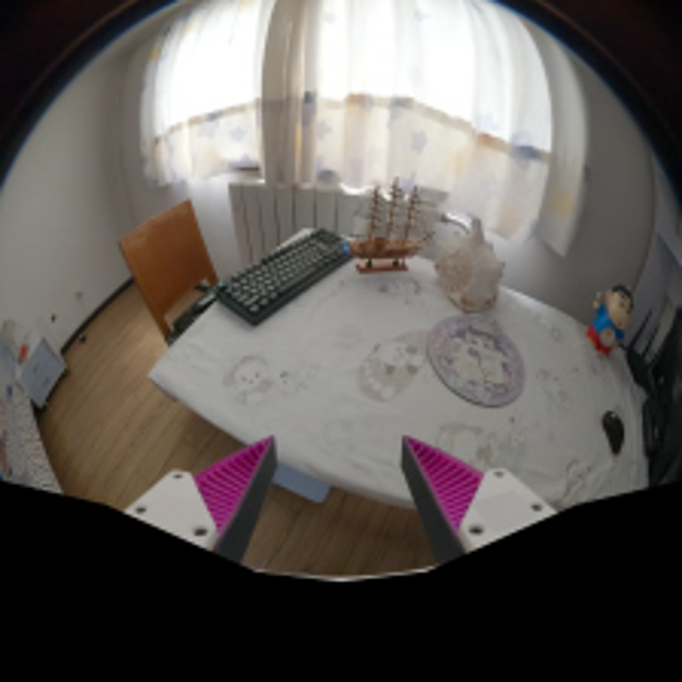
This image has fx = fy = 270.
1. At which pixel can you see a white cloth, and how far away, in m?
<321, 382>, 0.422 m
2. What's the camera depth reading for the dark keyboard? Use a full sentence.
The estimated depth of the dark keyboard from the camera is 0.551 m.
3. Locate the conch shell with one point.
<464, 269>
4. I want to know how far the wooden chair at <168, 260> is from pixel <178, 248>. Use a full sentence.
Measured point to point, the wooden chair at <168, 260> and pixel <178, 248> are 0.059 m apart.
